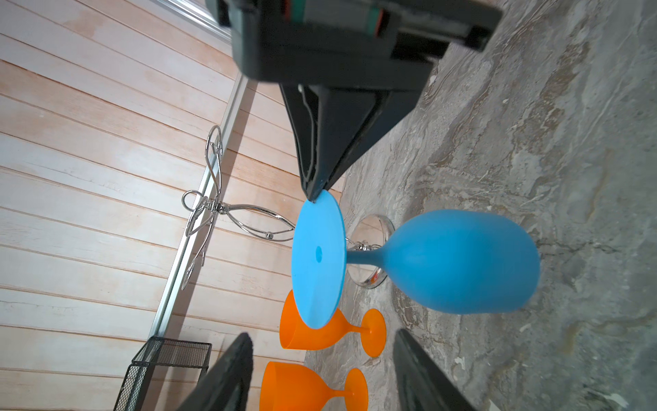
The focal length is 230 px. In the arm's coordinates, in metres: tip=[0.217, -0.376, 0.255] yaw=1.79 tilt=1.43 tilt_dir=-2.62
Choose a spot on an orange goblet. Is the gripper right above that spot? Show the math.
Orange goblet: pixel (295, 390)
Where the gripper would land: (609, 390)
Error right in the picture ≈ -0.303 m
Error up in the picture ≈ 0.034 m
Picture right, in the arm's axes = (cos(yaw), sin(yaw)) = (cos(1.79), sin(1.79)) = (-0.217, 0.976)
Picture up, in the arm's axes = (-sin(yaw), cos(yaw)) = (-0.976, -0.217)
Move = error right * picture right + error up * picture up = -0.303 * (-0.217, 0.976) + 0.034 * (-0.976, -0.217) = (0.033, -0.303) m
New position = tip + move = (0.217, -0.376) + (0.033, -0.303) = (0.250, -0.679) m
Length of the move = sqrt(0.033^2 + (-0.303)^2) = 0.305 m
Lined up (within 0.02 m)? 0.305 >= 0.02, so no
